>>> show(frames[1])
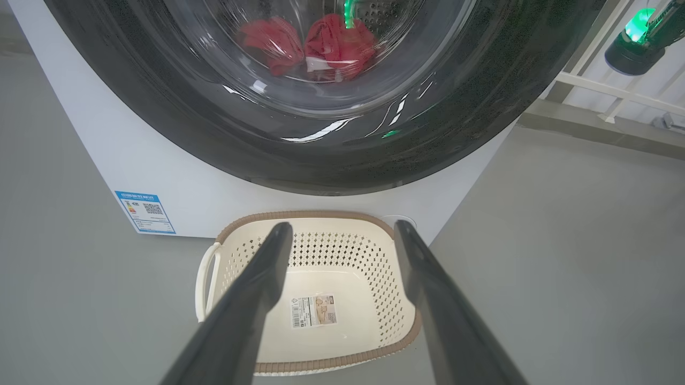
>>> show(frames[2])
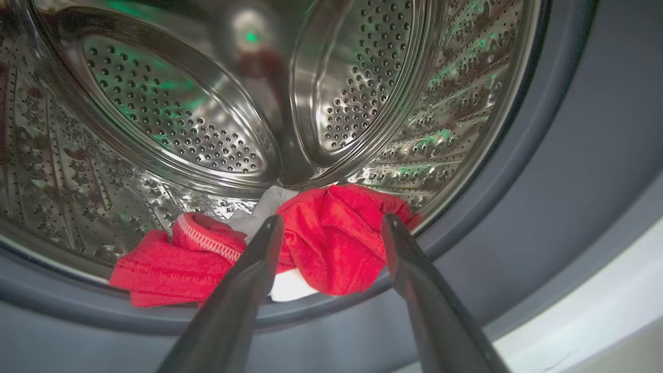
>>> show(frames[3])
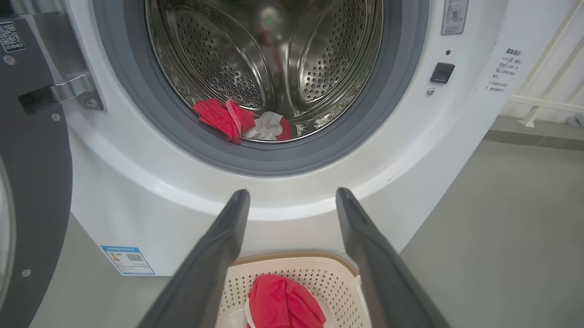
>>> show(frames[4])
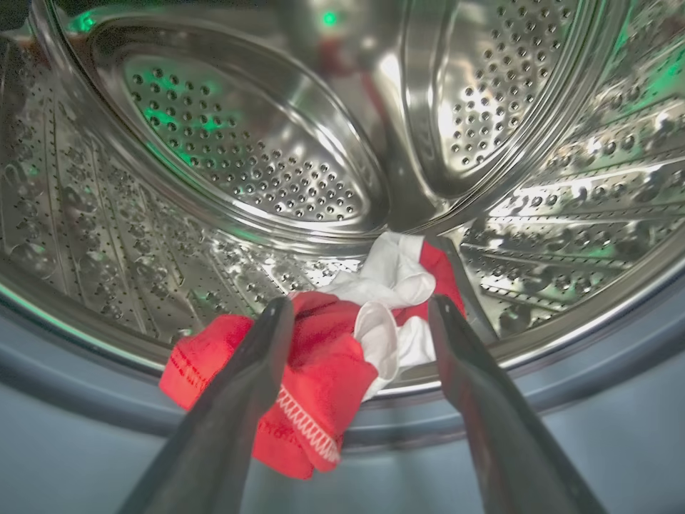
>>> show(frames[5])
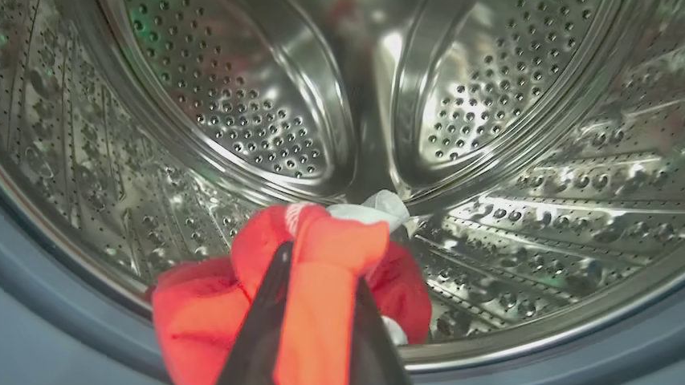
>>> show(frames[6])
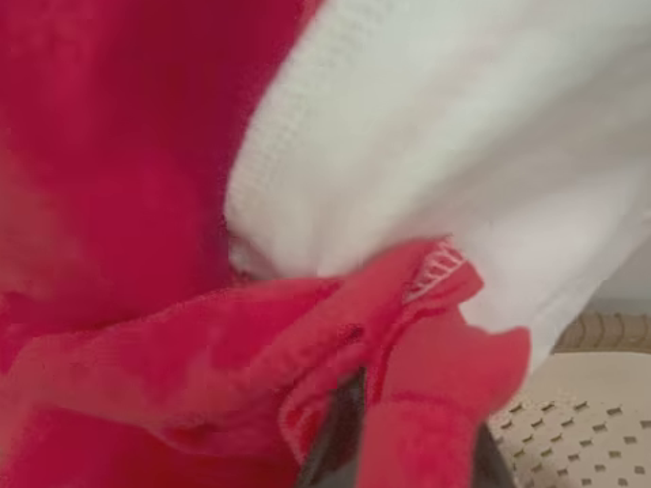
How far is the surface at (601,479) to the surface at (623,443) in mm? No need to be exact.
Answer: 23 millimetres
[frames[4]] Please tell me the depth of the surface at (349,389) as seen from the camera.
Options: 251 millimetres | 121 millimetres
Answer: 121 millimetres
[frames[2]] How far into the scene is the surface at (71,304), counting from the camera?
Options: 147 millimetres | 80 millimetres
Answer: 147 millimetres
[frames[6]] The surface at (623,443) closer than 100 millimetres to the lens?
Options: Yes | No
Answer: No
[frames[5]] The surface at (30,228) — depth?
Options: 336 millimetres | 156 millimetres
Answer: 156 millimetres
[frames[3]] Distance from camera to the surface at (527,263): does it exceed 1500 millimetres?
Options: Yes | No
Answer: No
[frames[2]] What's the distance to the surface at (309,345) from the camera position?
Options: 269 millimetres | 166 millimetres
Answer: 166 millimetres
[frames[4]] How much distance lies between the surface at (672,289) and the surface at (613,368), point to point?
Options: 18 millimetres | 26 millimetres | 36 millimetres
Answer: 36 millimetres
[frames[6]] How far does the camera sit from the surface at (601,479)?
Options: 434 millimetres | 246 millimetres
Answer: 246 millimetres
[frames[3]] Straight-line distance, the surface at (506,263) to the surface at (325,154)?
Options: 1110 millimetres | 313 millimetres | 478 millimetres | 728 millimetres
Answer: 728 millimetres
